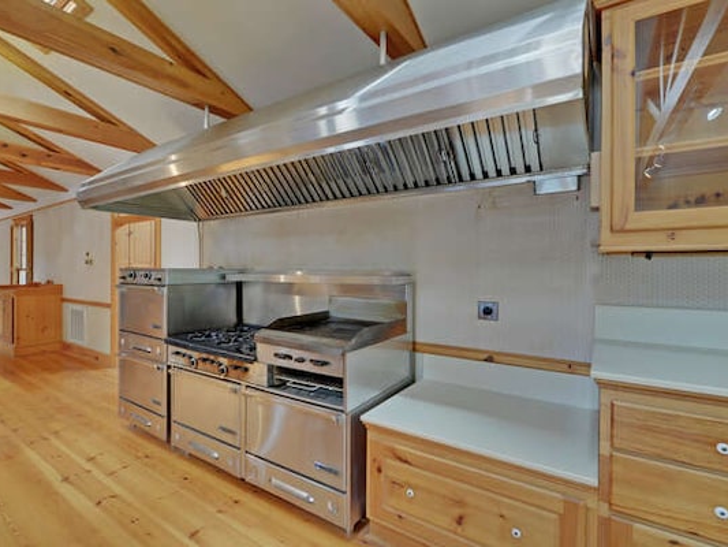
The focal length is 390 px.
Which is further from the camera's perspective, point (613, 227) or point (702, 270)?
point (702, 270)

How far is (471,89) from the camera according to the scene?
128 centimetres

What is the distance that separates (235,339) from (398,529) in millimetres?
1473

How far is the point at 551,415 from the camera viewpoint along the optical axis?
5.99 ft

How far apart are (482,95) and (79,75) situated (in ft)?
11.4

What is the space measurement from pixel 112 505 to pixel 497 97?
2618 millimetres

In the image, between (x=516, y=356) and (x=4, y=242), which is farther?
(x=4, y=242)

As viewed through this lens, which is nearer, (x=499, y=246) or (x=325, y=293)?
(x=499, y=246)

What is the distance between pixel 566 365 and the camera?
1.94m

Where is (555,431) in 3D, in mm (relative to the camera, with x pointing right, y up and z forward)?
(781, -652, 1661)

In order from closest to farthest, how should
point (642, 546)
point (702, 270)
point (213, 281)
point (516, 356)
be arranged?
point (642, 546)
point (702, 270)
point (516, 356)
point (213, 281)

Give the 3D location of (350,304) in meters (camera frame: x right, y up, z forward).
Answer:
(-0.10, -0.20, 2.54)

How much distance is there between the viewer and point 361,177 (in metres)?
2.32

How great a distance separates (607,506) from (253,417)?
1620 millimetres

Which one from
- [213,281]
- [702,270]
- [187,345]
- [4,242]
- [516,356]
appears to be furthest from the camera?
[4,242]

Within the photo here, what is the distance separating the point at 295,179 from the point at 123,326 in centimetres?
178

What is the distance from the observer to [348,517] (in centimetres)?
180

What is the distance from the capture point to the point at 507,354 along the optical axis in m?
2.08

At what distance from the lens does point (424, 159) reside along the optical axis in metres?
2.04

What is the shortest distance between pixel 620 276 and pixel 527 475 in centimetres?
98

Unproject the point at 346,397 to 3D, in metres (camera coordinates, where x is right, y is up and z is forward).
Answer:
(-0.09, -0.58, 1.80)

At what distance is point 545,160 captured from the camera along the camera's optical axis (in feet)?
5.89

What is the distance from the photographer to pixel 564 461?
1.42 meters
